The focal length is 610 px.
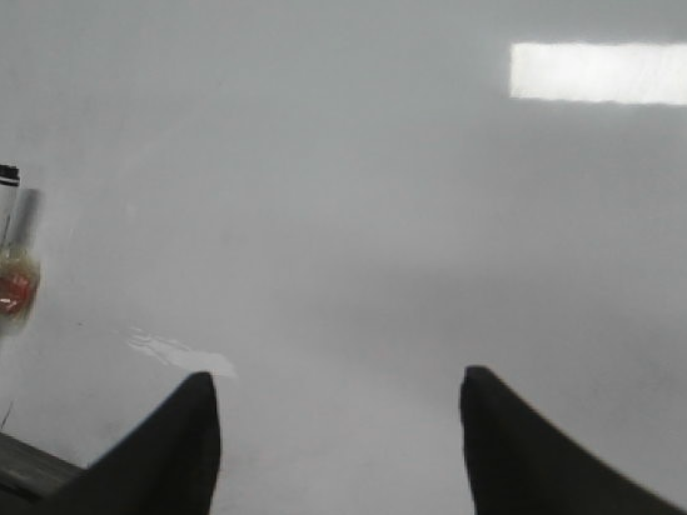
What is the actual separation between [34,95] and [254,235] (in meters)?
0.159

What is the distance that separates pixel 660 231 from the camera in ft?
0.727

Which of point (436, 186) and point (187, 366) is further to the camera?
point (187, 366)

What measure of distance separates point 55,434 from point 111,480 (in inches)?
10.57

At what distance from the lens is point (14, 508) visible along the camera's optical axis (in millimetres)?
303

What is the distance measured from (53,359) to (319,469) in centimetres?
15.2

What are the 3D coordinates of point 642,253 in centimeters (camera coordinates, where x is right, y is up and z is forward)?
(10.8, 0.2, 22.3)

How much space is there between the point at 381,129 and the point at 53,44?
0.647 feet

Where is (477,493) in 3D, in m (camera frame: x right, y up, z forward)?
(0.023, -0.040, 0.106)

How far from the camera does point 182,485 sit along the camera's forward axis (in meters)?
0.088

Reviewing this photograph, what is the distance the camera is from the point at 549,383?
234 mm

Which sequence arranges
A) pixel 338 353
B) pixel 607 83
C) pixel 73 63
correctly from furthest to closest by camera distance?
pixel 73 63 > pixel 338 353 > pixel 607 83

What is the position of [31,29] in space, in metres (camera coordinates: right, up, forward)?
(-0.172, 0.126, 0.339)

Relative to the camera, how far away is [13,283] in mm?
329

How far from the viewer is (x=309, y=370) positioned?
0.269m

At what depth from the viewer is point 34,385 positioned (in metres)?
0.319

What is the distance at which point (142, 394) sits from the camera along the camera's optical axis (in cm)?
29.7

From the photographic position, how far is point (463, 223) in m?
0.247

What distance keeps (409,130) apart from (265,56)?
3.16 inches

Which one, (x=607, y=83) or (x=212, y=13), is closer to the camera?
(x=607, y=83)

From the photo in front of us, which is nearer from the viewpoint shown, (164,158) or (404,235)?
(404,235)

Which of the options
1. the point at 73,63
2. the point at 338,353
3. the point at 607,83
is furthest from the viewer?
the point at 73,63

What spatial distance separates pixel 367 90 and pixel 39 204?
7.43 inches
